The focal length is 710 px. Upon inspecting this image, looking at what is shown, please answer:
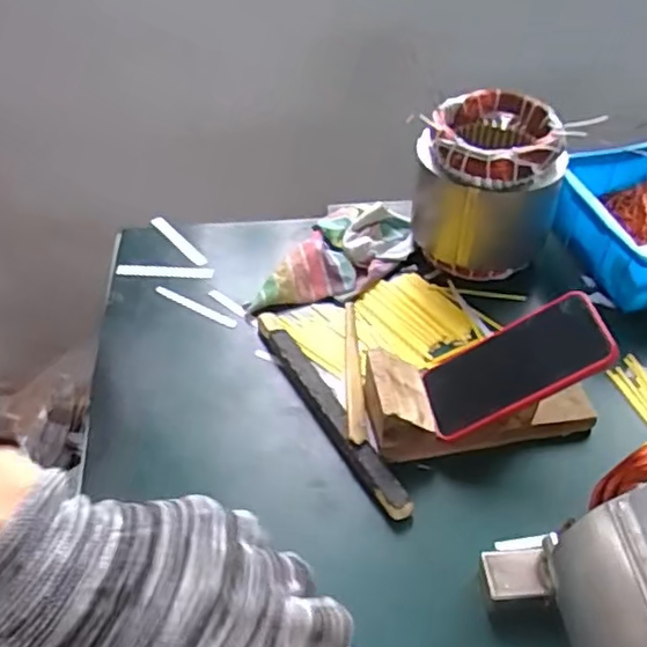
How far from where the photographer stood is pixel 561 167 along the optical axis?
0.753 metres

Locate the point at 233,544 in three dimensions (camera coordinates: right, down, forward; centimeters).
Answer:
(-3.5, 8.5, 27.4)

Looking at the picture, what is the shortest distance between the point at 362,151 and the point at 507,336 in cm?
95.0

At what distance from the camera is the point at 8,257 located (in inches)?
52.66

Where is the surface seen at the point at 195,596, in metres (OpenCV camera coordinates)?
(-0.045, 0.095, 0.248)

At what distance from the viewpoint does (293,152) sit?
1.517 metres

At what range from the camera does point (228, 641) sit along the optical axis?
24.1 cm

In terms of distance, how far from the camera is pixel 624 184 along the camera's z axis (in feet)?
2.903

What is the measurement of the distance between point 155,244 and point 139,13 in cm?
77.8

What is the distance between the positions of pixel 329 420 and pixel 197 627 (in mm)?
402

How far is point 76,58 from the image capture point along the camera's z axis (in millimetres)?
1497

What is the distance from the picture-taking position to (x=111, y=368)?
0.713 metres

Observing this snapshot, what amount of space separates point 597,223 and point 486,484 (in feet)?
1.165

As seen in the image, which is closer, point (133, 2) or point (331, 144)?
point (133, 2)

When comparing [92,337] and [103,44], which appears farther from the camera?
[103,44]

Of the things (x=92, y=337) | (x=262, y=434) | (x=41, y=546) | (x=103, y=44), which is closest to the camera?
(x=41, y=546)

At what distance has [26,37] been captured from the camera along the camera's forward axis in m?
1.462

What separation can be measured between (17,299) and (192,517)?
118.7cm

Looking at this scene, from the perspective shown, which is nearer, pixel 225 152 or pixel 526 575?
pixel 526 575

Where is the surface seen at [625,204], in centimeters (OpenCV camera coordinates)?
(36.2, -14.3, 84.4)

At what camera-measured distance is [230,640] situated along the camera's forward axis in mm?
241

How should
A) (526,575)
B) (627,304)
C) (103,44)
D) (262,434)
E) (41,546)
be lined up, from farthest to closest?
(103,44), (627,304), (262,434), (526,575), (41,546)

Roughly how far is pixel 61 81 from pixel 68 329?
0.559 meters
